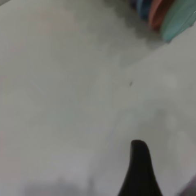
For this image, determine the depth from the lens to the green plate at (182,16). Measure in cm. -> 50.5 cm
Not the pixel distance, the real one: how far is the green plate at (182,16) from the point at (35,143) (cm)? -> 38.6 cm
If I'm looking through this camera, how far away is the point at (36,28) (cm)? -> 56.8 cm
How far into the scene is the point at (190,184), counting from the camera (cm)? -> 51.5 cm
